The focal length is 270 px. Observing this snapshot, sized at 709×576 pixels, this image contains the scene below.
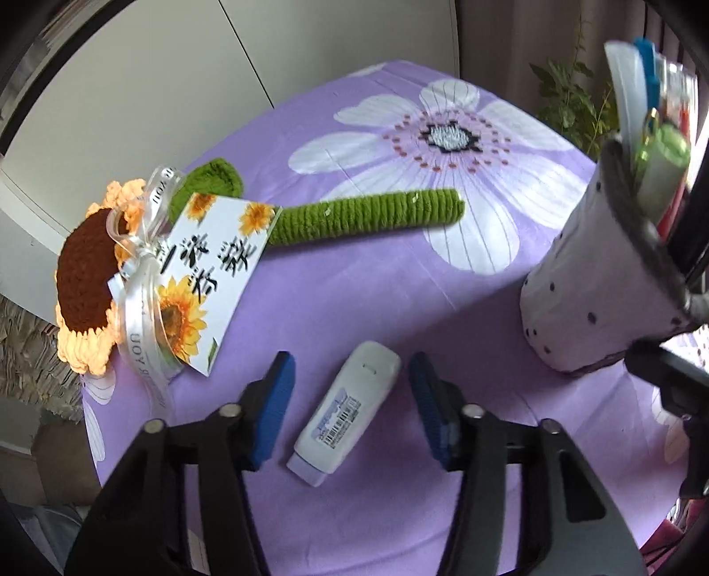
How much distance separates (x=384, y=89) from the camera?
0.820 ft

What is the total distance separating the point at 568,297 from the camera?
3.16 inches

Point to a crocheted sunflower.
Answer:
(88,284)

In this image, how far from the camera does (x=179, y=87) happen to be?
0.301m

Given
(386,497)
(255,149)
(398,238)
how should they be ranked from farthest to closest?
(255,149), (398,238), (386,497)

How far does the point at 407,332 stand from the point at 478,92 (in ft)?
0.887

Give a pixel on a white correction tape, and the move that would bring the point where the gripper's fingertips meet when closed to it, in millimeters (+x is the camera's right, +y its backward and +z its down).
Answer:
(346, 419), offset (-4, 19, 23)

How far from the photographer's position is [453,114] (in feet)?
0.679

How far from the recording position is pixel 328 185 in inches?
7.69

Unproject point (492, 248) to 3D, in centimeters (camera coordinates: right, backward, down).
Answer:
(8.1, -14.7, -2.5)

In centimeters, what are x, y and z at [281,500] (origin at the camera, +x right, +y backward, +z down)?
(-4.1, -11.2, 11.6)

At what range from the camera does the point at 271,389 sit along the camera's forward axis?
0.091 meters

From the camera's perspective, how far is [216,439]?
0.200 ft

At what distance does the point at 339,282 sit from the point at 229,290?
6.4 cm

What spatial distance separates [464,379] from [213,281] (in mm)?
149

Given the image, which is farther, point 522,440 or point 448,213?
point 448,213

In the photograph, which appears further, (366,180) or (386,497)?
(366,180)

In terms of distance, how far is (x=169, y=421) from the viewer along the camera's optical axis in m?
0.143

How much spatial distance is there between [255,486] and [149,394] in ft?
0.358
